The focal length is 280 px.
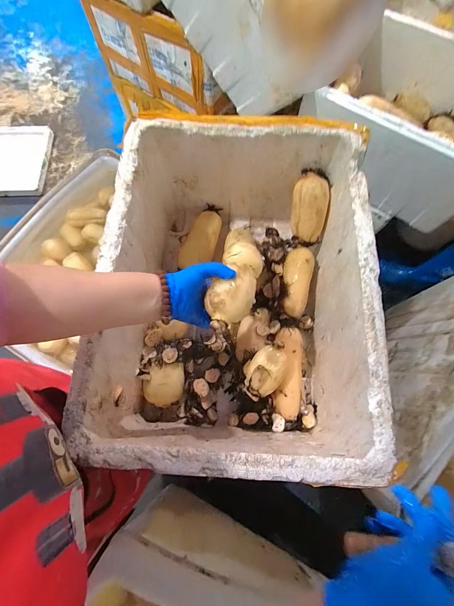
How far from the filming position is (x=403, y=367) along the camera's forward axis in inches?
31.61

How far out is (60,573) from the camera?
0.20m

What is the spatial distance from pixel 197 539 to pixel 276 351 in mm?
570

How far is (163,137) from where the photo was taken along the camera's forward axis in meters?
0.55

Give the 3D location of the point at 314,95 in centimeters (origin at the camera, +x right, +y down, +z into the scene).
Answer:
(25.7, -60.6, 81.7)

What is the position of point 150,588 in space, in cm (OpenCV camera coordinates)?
(-12.9, 48.1, 47.1)

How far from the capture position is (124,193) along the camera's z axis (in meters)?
0.49

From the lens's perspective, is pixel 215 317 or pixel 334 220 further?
pixel 334 220

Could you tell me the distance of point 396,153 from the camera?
2.767 feet

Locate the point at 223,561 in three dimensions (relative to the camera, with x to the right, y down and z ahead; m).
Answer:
(-0.008, 0.583, 0.630)

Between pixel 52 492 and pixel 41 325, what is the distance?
179mm

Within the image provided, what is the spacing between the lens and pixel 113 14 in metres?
1.02

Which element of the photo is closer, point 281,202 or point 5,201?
point 281,202

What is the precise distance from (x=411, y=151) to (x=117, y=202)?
848 mm

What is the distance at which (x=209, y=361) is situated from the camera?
26.05 inches

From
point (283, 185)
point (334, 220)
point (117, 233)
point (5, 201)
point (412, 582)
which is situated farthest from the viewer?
point (5, 201)

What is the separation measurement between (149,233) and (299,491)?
1090mm

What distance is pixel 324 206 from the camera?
0.58 m

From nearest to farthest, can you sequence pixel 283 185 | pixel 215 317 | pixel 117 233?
pixel 215 317
pixel 117 233
pixel 283 185

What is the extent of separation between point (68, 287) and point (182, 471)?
0.27 metres

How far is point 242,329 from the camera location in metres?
0.64

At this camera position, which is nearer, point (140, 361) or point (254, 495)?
point (140, 361)

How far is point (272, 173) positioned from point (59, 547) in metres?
0.68
